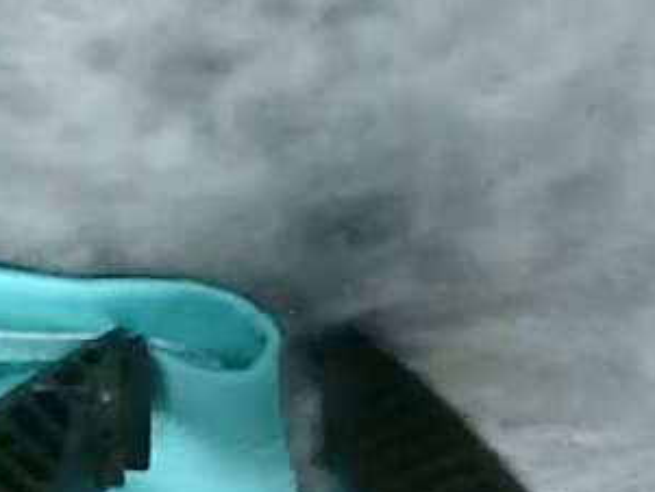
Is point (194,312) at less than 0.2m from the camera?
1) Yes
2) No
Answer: 1
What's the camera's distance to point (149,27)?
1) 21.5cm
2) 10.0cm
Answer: 2
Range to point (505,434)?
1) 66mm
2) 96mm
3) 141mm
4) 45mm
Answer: 3
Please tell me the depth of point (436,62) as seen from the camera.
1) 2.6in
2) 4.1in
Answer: 2
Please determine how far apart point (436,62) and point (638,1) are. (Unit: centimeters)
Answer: 2.0cm.
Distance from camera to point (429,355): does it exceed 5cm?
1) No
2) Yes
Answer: 2
